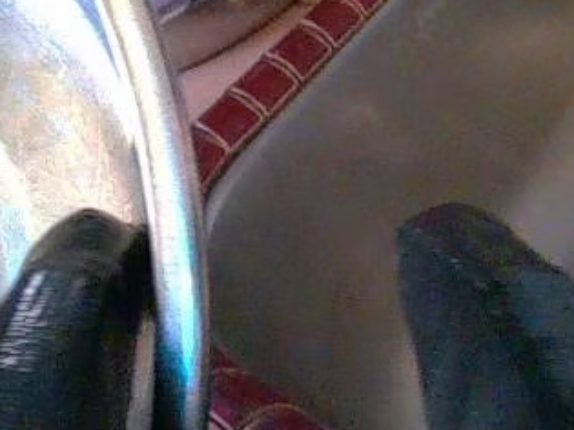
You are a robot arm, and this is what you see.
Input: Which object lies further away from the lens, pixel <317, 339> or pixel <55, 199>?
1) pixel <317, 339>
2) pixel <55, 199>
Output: 1) pixel <317, 339>
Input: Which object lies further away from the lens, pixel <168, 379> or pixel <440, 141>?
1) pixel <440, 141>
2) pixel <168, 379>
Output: 1) pixel <440, 141>
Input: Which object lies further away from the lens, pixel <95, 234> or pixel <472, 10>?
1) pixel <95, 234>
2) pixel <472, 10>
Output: 2) pixel <472, 10>
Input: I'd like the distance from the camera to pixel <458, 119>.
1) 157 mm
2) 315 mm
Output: 2) 315 mm
